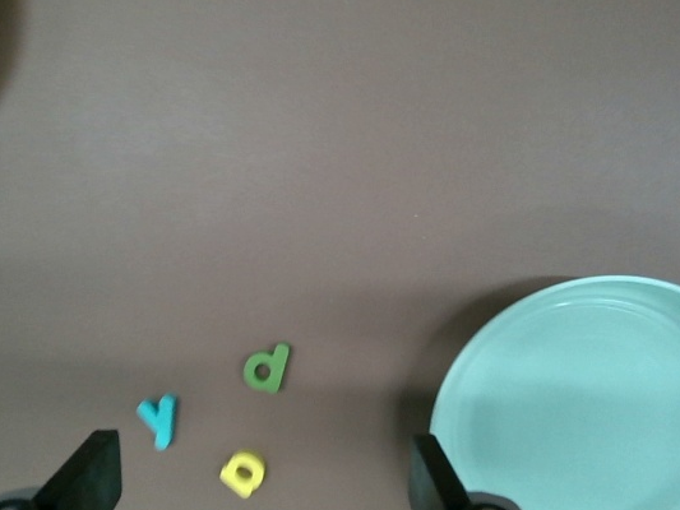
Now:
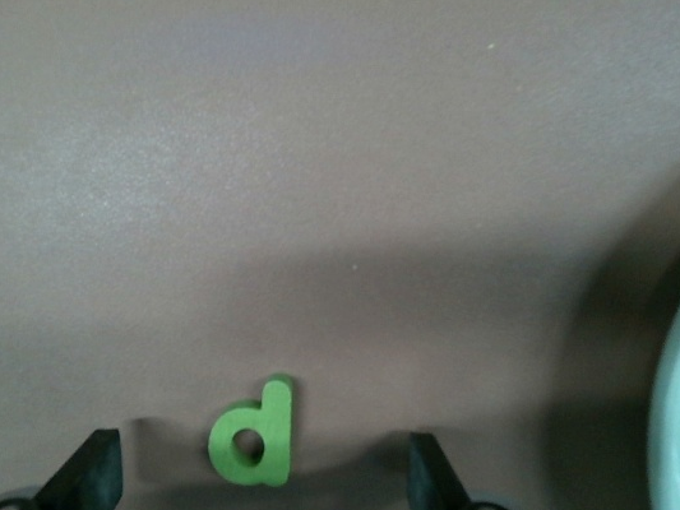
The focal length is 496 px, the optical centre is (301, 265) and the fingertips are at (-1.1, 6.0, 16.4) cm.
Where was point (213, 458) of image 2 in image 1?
[244, 373]
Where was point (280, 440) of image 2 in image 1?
[278, 372]
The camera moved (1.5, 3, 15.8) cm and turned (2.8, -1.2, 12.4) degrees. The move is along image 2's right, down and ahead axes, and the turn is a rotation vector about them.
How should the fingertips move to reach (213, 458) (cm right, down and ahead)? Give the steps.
Match in image 1: (244, 373)
Lens distortion: small
With the camera's turn undone = (244, 373) rotated by (-2.8, 1.2, -12.4) degrees = (281, 407)
Disparity in x = 281 - 213 = 68 px
Pixels from centre = 281 - 301 = -20 px
Depth = (focal length * move right - pixels from centre * move ahead) / disparity = (496 * 1.5 - (-20) * 15.8) / 68 = (744 - (-316)) / 68 = 1060 / 68 = 15.6 cm
Right of the camera = (x - centre x) * depth / focal length = (213 - 301) * 15.6 / 496 = -2.8 cm
Down from the camera = (y - centre y) * depth / focal length = (458 - 265) * 15.6 / 496 = 6.1 cm
Offset = (right, down, depth) - fingertips = (-2.8, 6.1, 15.6) - (-1.1, 6.0, 16.4) = (-1.7, 0.1, -0.8) cm
Would closing now pinch that exact spot? yes
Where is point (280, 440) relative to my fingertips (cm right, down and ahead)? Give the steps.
Match in image 1: (278, 372)
Lens distortion: small
With the camera's turn undone = (278, 372) rotated by (-2.8, 1.2, -12.4) degrees = (315, 399)
Disparity in y = 399 - 440 = -41 px
Pixels from centre = 399 - 265 = 134 px
Depth = (focal length * move down - pixels from centre * move ahead) / disparity = (496 * 3 - 134 * 15.8) / (-41) = (1488 - 2117.2) / (-41) = -629.2 / (-41) = 15.3 cm
Right of the camera = (x - centre x) * depth / focal length = (280 - 301) * 15.3 / 496 = -0.6 cm
Down from the camera = (y - centre y) * depth / focal length = (440 - 265) * 15.3 / 496 = 5.4 cm
Offset = (right, down, depth) - fingertips = (-0.6, 5.4, 15.3) - (-1.1, 6.0, 16.4) = (0.5, -0.6, -1.1) cm
Would closing now pinch that exact spot? yes
